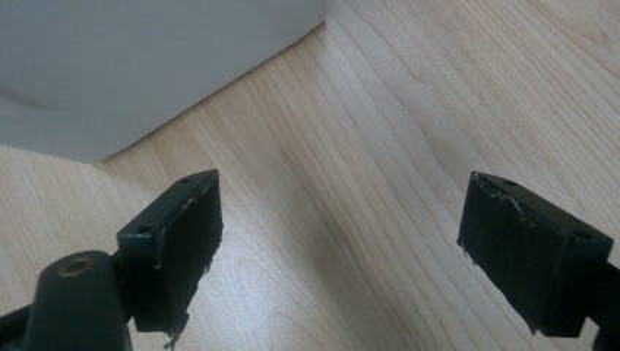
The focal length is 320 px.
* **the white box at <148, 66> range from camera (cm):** 12
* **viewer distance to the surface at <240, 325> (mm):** 154
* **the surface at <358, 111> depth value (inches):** 7
